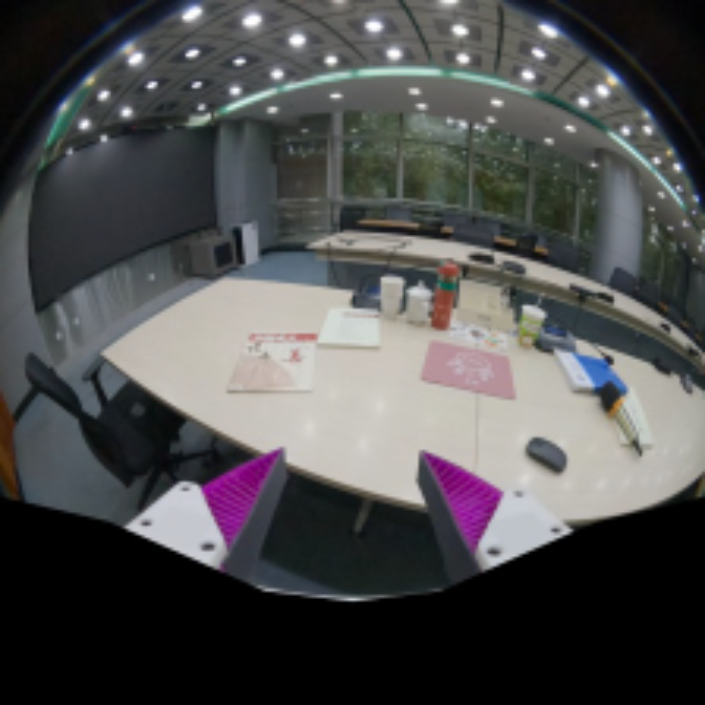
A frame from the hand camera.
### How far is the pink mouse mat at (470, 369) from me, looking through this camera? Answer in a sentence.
The range from the camera to the pink mouse mat at (470, 369) is 71.2 centimeters.

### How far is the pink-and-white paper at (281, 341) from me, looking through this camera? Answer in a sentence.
The range from the camera to the pink-and-white paper at (281, 341) is 82.1 centimeters.

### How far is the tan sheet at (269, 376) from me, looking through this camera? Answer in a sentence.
The range from the camera to the tan sheet at (269, 376) is 67.9 centimeters.

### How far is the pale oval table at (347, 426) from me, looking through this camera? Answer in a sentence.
The range from the camera to the pale oval table at (347, 426) is 54.8 centimeters.

